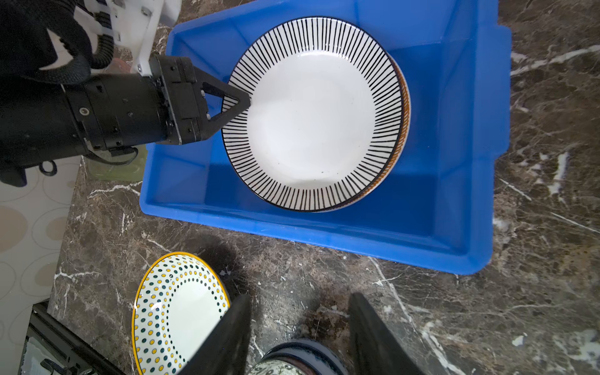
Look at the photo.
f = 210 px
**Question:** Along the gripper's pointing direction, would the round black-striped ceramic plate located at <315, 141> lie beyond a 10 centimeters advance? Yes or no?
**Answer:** Yes

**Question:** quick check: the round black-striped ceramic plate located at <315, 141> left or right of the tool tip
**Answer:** For the round black-striped ceramic plate located at <315, 141>, it's right.

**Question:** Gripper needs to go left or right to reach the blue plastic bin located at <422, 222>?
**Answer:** Looks like right.

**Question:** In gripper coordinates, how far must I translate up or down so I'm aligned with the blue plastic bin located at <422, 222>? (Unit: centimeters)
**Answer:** The up/down offset of the blue plastic bin located at <422, 222> from the tool axis, in the tool frame, is 5.0 centimeters down.

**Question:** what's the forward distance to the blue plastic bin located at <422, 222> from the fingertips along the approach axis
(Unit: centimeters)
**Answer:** Estimated 12.7 centimeters.

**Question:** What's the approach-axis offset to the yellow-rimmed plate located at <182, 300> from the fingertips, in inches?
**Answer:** I'd say 6.7 inches.

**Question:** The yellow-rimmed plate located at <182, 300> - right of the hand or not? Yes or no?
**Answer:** No

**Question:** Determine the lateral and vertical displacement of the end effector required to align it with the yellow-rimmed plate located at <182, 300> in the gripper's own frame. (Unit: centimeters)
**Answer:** The alignment correction needed for the yellow-rimmed plate located at <182, 300> in the gripper frame is 19.2 centimeters left and 22.6 centimeters down.

